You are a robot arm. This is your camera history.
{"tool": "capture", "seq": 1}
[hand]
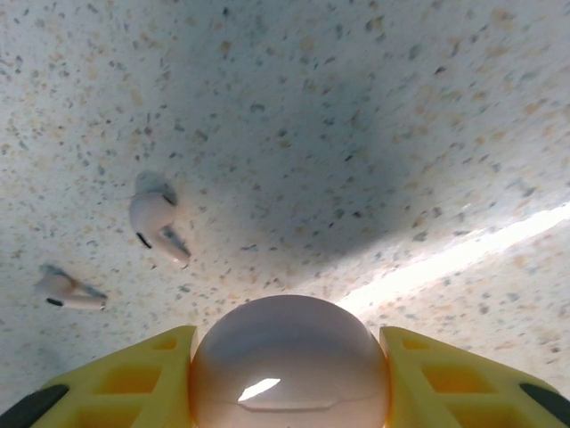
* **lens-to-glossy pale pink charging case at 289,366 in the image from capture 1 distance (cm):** 7.1
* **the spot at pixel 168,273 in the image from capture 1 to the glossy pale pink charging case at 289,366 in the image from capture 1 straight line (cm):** 9.1
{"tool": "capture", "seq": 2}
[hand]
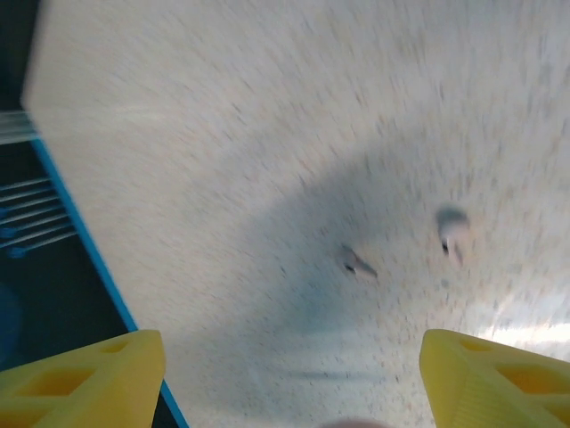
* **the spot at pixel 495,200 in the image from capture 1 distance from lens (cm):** 10.0
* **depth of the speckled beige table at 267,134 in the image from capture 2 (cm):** 26.9
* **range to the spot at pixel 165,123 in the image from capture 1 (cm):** 11.7
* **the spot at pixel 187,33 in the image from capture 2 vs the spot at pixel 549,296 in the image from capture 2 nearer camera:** spot at pixel 549,296 in the image from capture 2
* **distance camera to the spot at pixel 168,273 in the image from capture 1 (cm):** 14.7
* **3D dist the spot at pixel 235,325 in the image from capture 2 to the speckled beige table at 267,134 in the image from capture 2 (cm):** 22.2
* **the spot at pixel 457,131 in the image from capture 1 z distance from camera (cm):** 9.5
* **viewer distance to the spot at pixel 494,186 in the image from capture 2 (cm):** 18.3
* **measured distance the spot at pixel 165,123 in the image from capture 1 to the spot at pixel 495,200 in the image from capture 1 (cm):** 10.6
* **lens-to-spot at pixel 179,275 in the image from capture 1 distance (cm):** 14.7
